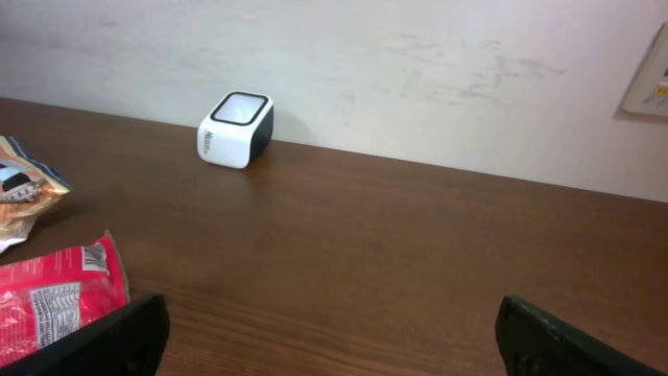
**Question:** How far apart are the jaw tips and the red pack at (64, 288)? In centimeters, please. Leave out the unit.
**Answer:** 25.2

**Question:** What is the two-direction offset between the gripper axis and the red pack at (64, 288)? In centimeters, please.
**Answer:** 19.7 left / 10.0 down

